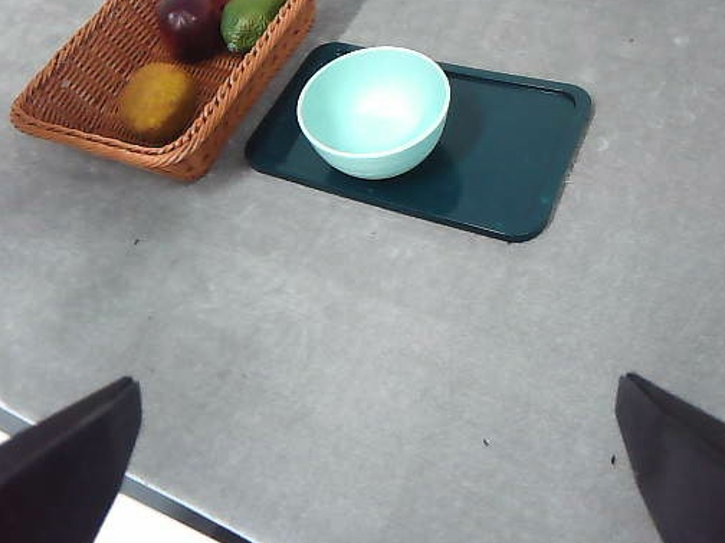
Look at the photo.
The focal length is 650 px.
The point at <311, 104> lies at roughly 0.515 m from the camera.
The depth at the point at <82, 384> is 0.476 m.
Looking through the camera, the point at <420, 471> is about 0.403 m away.
The camera's distance to the point at <161, 266> comes out to 0.520 m.
From the viewpoint of this photo, the point at <42, 530> is 0.096 m away.
